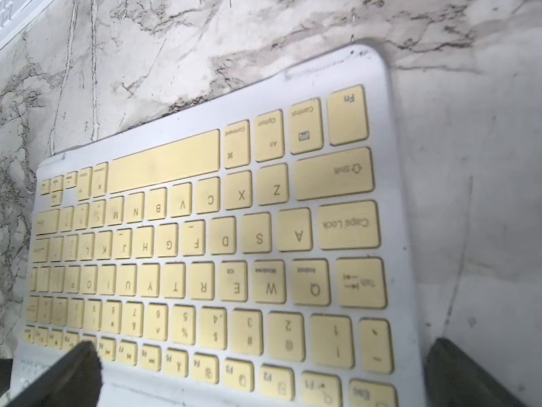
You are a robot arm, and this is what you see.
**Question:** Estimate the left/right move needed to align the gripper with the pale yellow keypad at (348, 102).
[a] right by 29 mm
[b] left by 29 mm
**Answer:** a

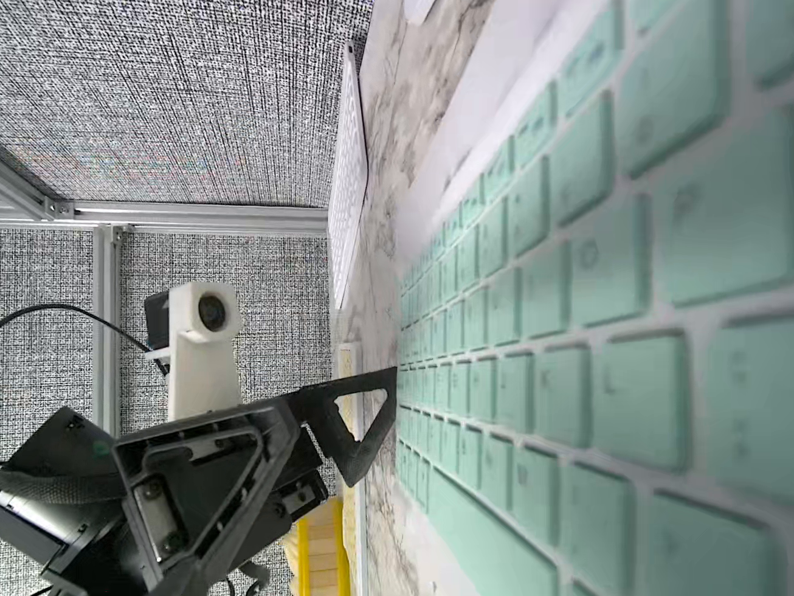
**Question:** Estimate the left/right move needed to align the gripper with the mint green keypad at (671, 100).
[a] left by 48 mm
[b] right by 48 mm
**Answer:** b

